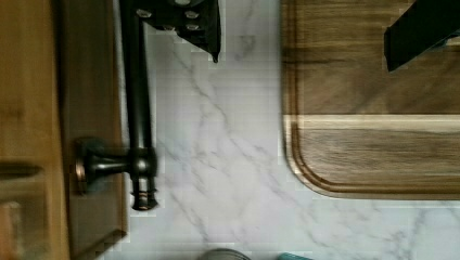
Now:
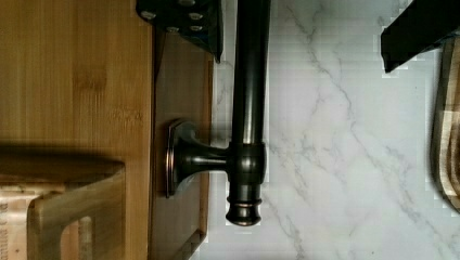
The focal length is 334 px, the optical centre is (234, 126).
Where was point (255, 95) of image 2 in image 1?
[142, 112]
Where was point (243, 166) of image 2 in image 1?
[138, 165]
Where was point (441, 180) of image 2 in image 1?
[290, 164]
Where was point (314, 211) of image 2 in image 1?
[210, 202]
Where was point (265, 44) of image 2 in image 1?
[146, 77]
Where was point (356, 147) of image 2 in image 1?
[234, 148]
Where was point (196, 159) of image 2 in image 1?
[103, 165]
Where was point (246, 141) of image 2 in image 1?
[139, 146]
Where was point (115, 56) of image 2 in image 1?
[32, 93]
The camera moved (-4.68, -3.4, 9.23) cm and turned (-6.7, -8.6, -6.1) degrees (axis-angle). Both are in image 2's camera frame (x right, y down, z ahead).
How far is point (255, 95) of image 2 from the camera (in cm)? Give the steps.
In image 1: (142, 112)
Lens distortion: small
With the camera's turn undone = (142, 112) rotated by (6.7, 8.6, 6.1) degrees = (197, 67)
Disparity in x = 197 - 255 = -58 px
Pixels from centre = 197 - 234 = -37 px
Depth = (focal length * move right - pixels from centre * move ahead) / disparity = (334 * (-4.68) - (-37) * 9.23) / (-58) = (-1563.12 - (-341.51)) / (-58) = -1221.61 / (-58) = 21.1 cm
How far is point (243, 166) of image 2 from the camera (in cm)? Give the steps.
In image 1: (138, 165)
Lens distortion: small
With the camera's turn undone = (138, 165) rotated by (6.7, 8.6, 6.1) degrees = (189, 118)
Disparity in x = 189 - 243 = -54 px
Pixels from centre = 189 - 234 = -45 px
Depth = (focal length * move right - pixels from centre * move ahead) / disparity = (334 * (-4.68) - (-45) * 9.23) / (-54) = (-1563.12 - (-415.35)) / (-54) = -1147.77 / (-54) = 21.3 cm
